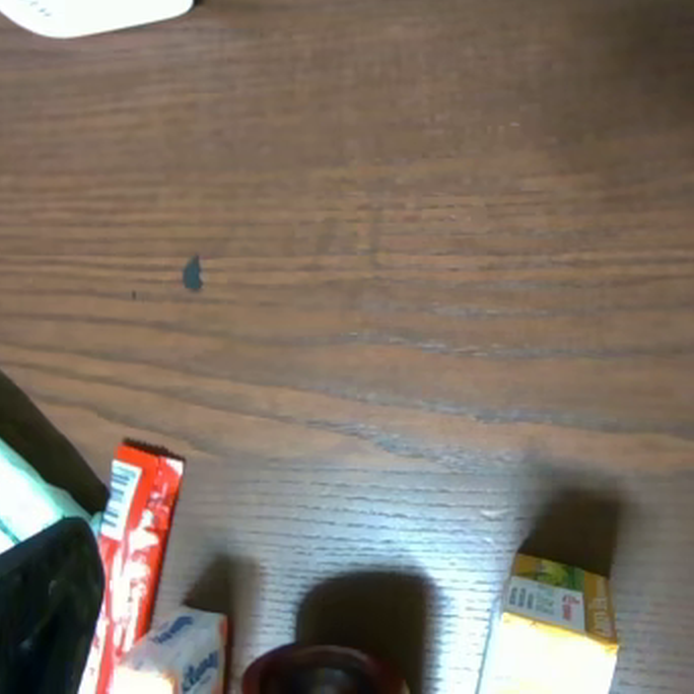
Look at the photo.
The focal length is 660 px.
To back off from the red snack packet at (145, 471), should the gripper head right or left in the camera's view?
Answer:
right
If you walked around to the far side and faced the camera, would the red snack packet at (145, 471) be on your right or left relative to the package at (550, 646)?
Answer:
right
Which way, left or right, should a helper shove the package at (550, 646), as seen by the camera, so the gap between it and the gripper shrinks?
Answer:
left
